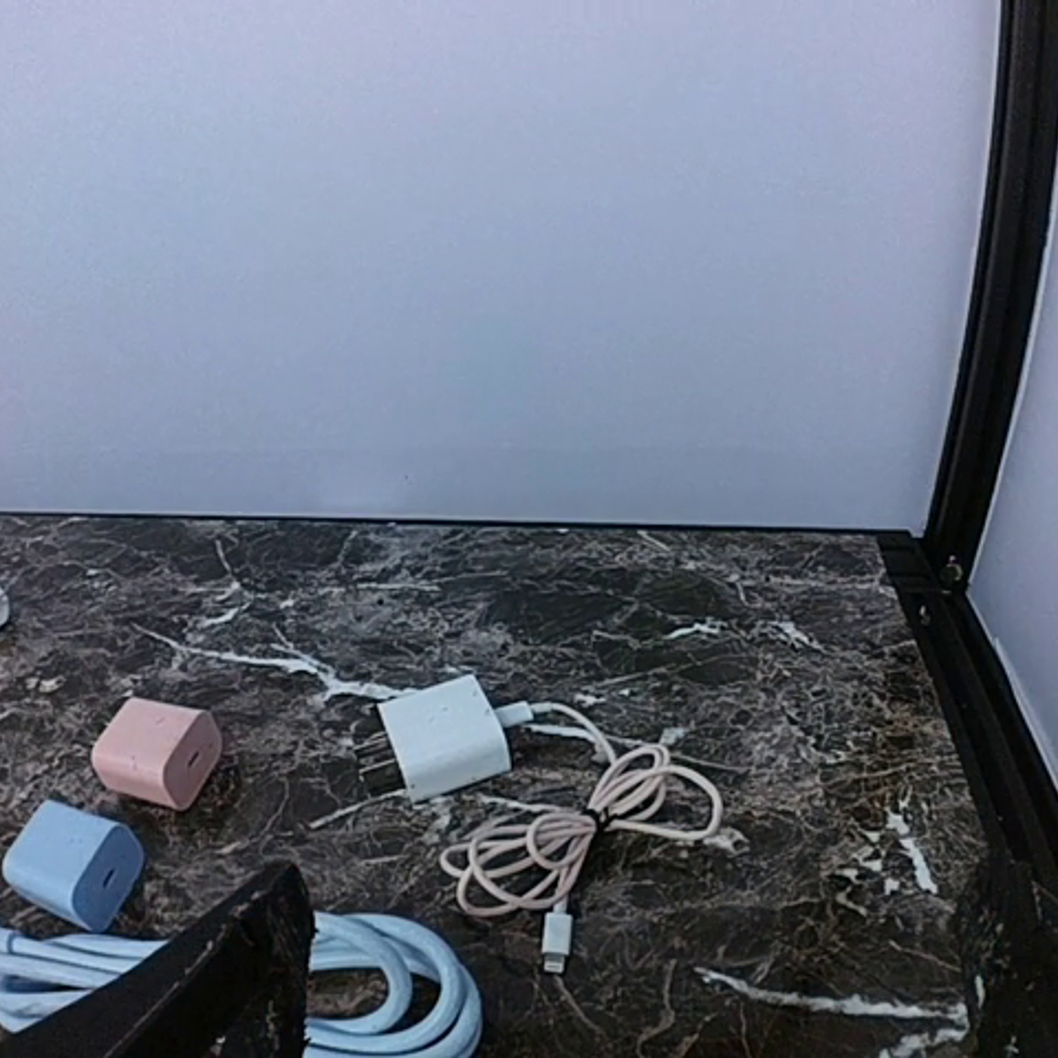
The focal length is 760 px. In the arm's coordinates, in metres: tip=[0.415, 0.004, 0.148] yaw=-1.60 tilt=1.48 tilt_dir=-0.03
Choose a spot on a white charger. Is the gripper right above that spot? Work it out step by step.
White charger: pixel (446, 737)
Where the gripper would land: below the picture
Error right in the picture ≈ -0.067 m
Error up in the picture ≈ 0.140 m
Picture right, in the arm's axes = (cos(yaw), sin(yaw)) = (cos(-1.60), sin(-1.60)) = (-0.029, -1.000)
Picture up, in the arm's axes = (-sin(yaw), cos(yaw)) = (1.000, -0.029)
Move = error right * picture right + error up * picture up = -0.067 * (-0.029, -1.000) + 0.140 * (1.000, -0.029) = (0.142, 0.063) m
New position = tip + move = (0.415, 0.004) + (0.142, 0.063) = (0.557, 0.067) m
Distance to move = sqrt(0.142^2 + 0.063^2) = 0.155 m
Lined up (within 0.02 m)? 0.155 >= 0.02, so no
